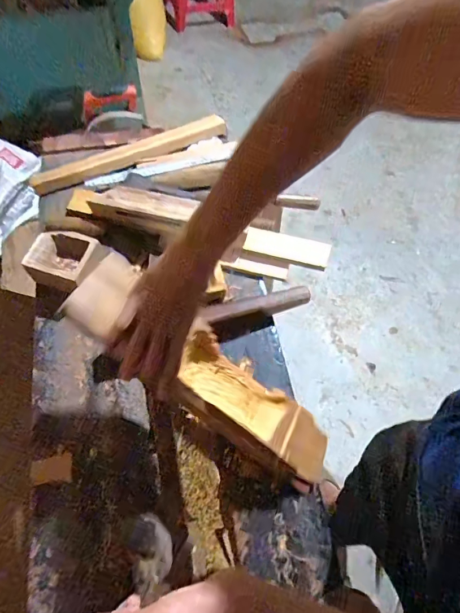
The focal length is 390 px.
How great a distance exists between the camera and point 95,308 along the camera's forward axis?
436mm

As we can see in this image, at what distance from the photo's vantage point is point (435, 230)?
1.571 m

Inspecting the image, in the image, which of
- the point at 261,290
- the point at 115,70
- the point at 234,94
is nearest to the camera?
the point at 261,290

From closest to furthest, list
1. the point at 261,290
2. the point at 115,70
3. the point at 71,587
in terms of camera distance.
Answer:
the point at 71,587
the point at 261,290
the point at 115,70

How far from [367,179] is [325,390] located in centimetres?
83.3

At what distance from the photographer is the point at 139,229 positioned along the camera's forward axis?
27.80 inches

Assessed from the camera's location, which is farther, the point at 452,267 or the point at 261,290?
the point at 452,267

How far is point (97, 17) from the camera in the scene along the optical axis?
1.270m

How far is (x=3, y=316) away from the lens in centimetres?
102.4

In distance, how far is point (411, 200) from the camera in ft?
5.212

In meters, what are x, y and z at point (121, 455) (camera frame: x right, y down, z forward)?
(-0.158, 0.218, 0.567)

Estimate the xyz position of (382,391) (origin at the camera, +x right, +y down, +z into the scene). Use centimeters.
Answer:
(49.9, 27.8, 127.2)

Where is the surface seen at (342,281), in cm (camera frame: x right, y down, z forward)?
(42.6, -9.3, 147.3)

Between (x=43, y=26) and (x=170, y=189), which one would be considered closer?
(x=170, y=189)

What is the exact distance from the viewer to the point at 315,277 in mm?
1473

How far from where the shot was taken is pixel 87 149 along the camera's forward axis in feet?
2.636

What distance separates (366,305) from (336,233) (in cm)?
34.3

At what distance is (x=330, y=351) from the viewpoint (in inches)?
51.93

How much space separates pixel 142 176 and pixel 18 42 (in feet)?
3.229

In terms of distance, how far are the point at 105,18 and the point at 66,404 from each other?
1325 millimetres

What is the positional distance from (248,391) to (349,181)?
122.9 cm

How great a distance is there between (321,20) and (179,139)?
2.057m

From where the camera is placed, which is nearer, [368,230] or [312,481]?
[312,481]
